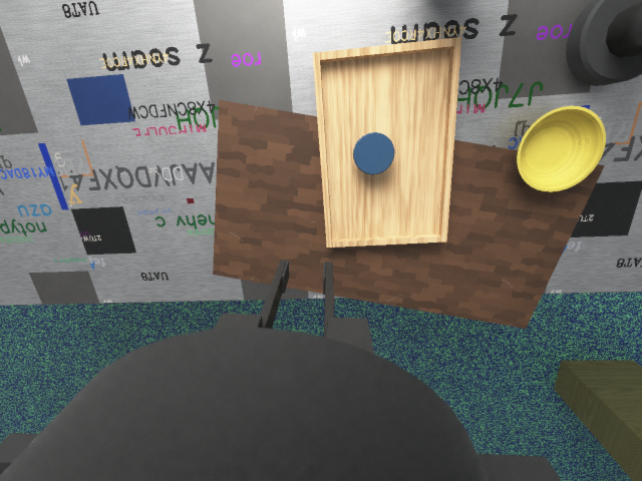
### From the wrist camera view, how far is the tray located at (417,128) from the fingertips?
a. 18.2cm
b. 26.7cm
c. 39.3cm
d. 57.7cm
b. 26.7cm

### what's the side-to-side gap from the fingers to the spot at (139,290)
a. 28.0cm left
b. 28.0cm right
a. 28.0cm left

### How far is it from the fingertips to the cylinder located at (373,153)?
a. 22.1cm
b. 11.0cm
a. 22.1cm

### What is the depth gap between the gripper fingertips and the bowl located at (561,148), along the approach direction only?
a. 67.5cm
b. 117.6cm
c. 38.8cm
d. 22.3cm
d. 22.3cm

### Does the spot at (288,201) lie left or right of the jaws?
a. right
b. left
b. left

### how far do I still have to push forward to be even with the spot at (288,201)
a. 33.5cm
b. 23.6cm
b. 23.6cm

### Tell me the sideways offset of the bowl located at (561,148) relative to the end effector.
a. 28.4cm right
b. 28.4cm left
a. 28.4cm right

